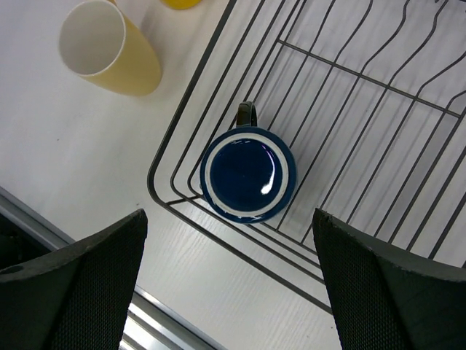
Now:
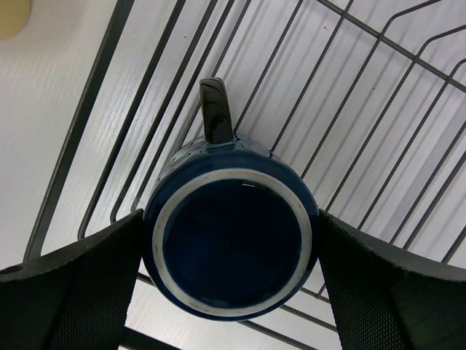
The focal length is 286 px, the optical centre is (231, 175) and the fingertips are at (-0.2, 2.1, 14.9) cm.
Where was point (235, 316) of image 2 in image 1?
[245, 217]
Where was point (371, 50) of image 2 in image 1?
[354, 83]
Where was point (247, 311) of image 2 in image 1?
[252, 214]
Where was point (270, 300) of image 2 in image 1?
[265, 208]
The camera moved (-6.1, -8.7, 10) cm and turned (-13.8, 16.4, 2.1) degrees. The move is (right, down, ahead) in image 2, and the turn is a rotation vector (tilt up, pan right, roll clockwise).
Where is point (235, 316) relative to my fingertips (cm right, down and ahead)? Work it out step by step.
Match in image 1: (245, 217)
Lens distortion: small
Without the rotation = (245, 217) rotated by (13.8, -16.4, -2.1) degrees = (162, 148)
Disparity in y = 148 − 316 = -168 px
Pixels from centre = 148 − 175 = -27 px
Depth = (focal length × move down − pixels from centre × move ahead) ÷ disparity = (286 × (-8.7) − (-27) × 10) ÷ (-168) = (-2488.2 − (-270)) ÷ (-168) = -2218.2 ÷ (-168) = 13.2 cm
Right of the camera = (x − centre x) × depth ÷ focal length = (235 − 231) × 13.2 ÷ 286 = 0.2 cm
Down from the camera = (y − centre y) × depth ÷ focal length = (316 − 175) × 13.2 ÷ 286 = 6.5 cm
Offset = (right, down, depth) − fingertips = (0.2, 6.5, 13.2) − (-0.2, 2.1, 14.9) = (0.4, 4.4, -1.7) cm
Would closing now pinch that exact spot? maybe
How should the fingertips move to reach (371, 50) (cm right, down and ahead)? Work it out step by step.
Match in image 1: (354, 83)
Lens distortion: small
Without the rotation = (354, 83) rotated by (13.8, -16.4, -2.1) degrees = (269, 7)
Disparity in x = 269 − 371 = -102 px
Pixels from centre = 269 − 231 = 38 px
Depth = (focal length × move right − pixels from centre × move ahead) ÷ disparity = (286 × (-6.1) − 38 × 10) ÷ (-102) = (-1744.6 − 380) ÷ (-102) = -2124.6 ÷ (-102) = 20.8 cm
Right of the camera ≈ 10.3 cm
Down from the camera ≈ -9.2 cm
Offset = (right, down, depth) − fingertips = (10.3, -9.2, 20.8) − (-0.2, 2.1, 14.9) = (10.5, -11.3, 5.9) cm
Would closing now pinch that exact spot? no
